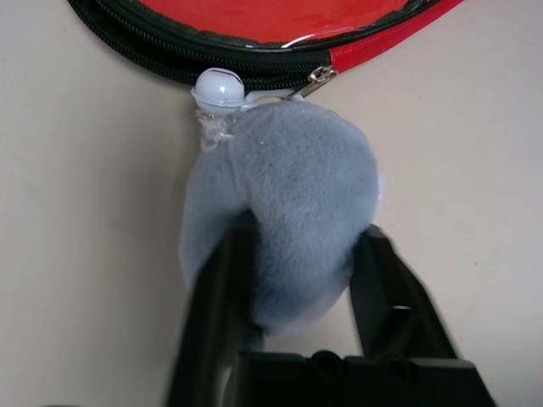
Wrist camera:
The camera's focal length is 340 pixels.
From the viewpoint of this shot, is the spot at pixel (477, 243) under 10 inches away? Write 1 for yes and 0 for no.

1

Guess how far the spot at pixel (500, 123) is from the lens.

7.5 inches

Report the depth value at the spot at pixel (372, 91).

7.5 inches

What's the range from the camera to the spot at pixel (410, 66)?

7.5 inches

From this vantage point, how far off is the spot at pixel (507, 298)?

7.4 inches

